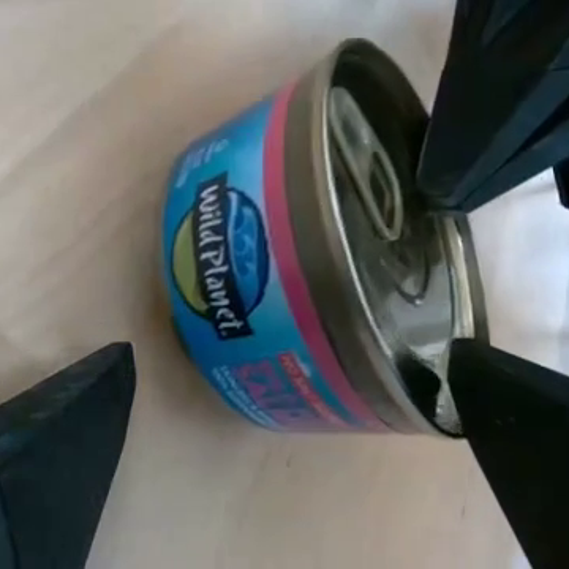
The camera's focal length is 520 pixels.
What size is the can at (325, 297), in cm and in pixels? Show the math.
True size: about 7.4 cm
Endpoints: (283, 89), (353, 431)
Apparent size = sqrt((353 - 283)^2 + (431 - 89)^2) = 349 px
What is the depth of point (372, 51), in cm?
12.1
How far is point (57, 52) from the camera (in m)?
0.112
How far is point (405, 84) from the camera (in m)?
0.135
